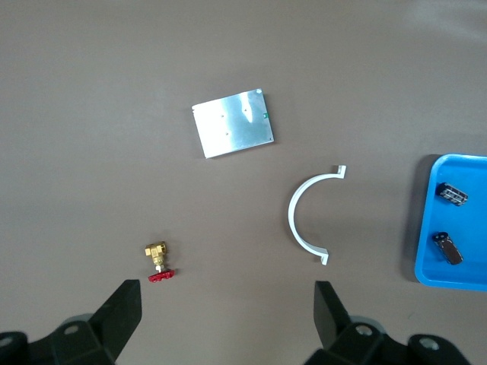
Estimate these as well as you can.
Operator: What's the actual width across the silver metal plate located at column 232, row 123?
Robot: ~0.130 m.
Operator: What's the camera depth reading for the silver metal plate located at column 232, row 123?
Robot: ~0.542 m.
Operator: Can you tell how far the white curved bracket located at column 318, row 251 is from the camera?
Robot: ~0.582 m.
